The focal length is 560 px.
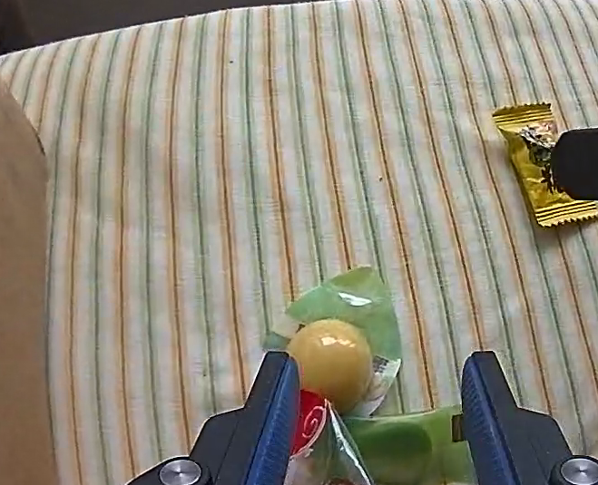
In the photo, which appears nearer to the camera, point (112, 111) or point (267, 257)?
point (267, 257)

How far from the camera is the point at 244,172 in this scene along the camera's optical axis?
189 mm

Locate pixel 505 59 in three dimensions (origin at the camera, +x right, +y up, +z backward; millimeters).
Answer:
(83, 75, -208)

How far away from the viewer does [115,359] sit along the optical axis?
0.545 feet

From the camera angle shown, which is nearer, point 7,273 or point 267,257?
point 7,273

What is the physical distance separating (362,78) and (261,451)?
15.4 cm

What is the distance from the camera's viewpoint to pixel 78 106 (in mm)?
201

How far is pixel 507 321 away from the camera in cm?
16.8

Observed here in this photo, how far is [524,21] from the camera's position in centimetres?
21.6

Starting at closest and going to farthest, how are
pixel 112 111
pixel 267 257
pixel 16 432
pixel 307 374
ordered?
pixel 16 432
pixel 307 374
pixel 267 257
pixel 112 111

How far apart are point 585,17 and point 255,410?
227 millimetres

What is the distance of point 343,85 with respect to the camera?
7.99 inches

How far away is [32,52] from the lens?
0.216 metres

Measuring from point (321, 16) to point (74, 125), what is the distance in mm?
108

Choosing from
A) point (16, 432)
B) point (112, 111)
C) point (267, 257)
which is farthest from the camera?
point (112, 111)

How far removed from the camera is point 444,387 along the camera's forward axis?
0.161m

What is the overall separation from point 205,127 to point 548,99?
134 millimetres

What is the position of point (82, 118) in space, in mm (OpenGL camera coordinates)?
(-84, 46, -200)

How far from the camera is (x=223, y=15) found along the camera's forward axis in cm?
22.1

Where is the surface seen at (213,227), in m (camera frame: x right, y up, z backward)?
(-0.028, 0.005, -0.182)

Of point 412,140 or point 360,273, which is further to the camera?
point 412,140

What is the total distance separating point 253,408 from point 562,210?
0.438 ft

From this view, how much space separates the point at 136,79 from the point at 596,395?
201mm
